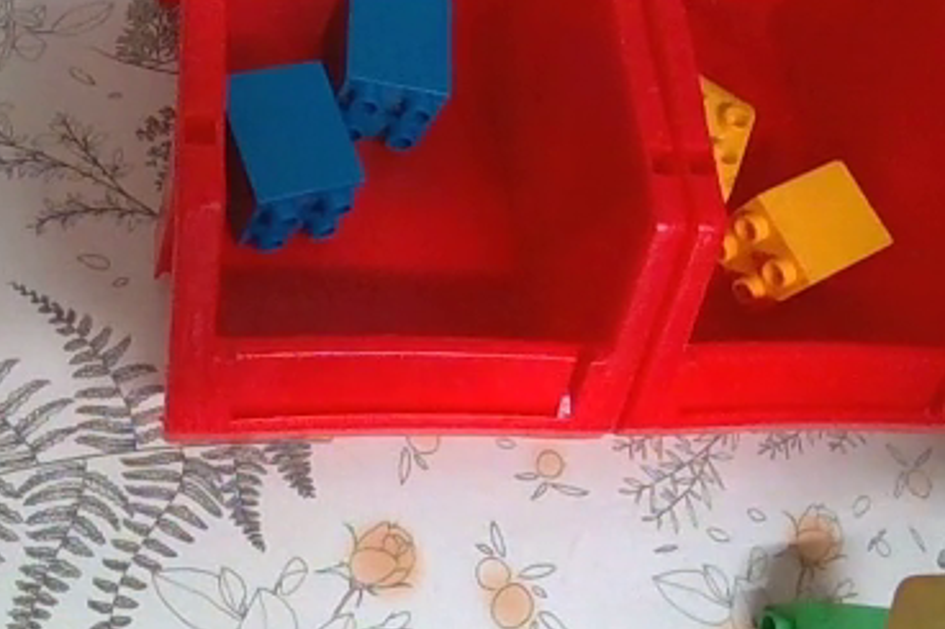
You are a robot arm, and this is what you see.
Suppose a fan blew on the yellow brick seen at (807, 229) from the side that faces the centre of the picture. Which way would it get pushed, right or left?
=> Right.
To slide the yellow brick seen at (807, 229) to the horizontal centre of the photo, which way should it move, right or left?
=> Left.
